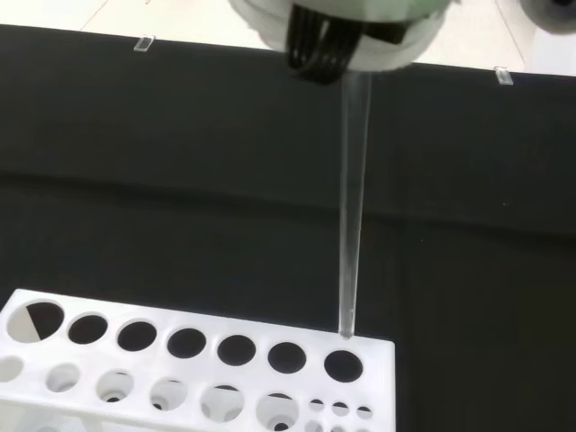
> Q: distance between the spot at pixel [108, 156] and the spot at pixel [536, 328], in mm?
About 436 millimetres
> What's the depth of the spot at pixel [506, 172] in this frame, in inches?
About 23.5 inches
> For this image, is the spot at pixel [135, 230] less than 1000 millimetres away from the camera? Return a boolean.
True
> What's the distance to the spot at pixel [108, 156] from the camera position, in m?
About 0.576 metres
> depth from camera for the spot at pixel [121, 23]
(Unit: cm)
About 251.8 centimetres
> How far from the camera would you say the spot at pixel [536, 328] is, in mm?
About 440 millimetres
